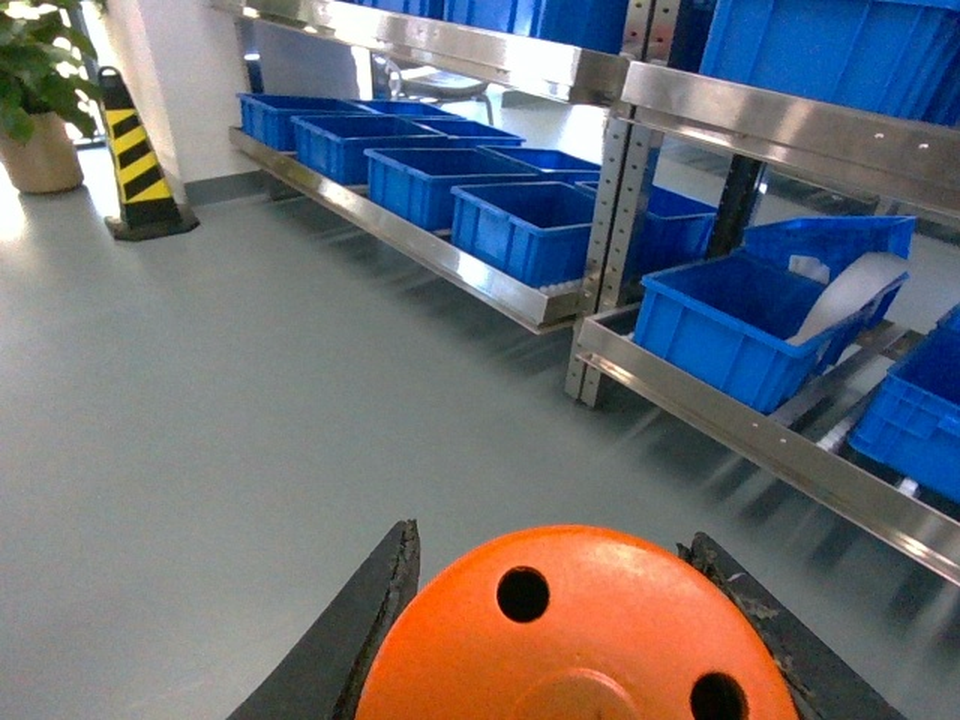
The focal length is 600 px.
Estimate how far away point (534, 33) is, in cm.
128.5
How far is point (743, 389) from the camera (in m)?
1.20
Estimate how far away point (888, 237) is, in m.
1.50
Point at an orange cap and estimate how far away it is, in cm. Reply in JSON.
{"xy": [558, 623], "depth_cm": 6.6}
